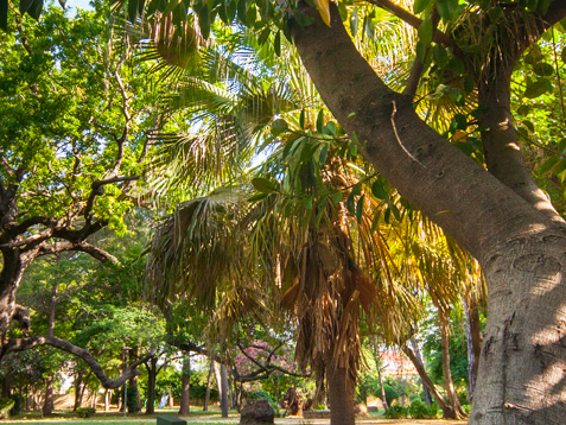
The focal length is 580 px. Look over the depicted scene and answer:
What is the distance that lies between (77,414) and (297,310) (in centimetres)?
3032

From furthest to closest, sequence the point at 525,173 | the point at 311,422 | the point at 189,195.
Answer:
the point at 311,422, the point at 189,195, the point at 525,173

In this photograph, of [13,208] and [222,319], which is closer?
[222,319]

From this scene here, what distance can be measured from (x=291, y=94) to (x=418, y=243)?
7.71ft

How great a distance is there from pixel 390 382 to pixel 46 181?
44624mm

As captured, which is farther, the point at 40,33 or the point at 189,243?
the point at 40,33

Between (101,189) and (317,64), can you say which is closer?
(317,64)

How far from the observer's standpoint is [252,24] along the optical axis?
3.72 metres

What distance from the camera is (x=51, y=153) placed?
1166 centimetres

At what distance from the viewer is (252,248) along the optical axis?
6.72m

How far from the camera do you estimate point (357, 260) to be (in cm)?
693

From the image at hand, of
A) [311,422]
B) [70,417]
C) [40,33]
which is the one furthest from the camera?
[70,417]

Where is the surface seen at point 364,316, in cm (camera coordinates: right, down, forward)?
(96, 129, 721)

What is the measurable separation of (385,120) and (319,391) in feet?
15.0

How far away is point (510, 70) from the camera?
4.12 meters

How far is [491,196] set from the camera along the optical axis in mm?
3538

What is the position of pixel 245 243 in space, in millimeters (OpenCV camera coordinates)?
(-481, 385, 6794)

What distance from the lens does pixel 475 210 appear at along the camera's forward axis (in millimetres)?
3551

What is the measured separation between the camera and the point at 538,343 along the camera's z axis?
311 cm

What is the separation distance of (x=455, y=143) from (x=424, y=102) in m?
1.45

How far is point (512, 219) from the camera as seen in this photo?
345 cm

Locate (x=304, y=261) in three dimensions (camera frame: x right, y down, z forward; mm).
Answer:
(208, 586, 6748)

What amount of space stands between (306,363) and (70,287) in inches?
932
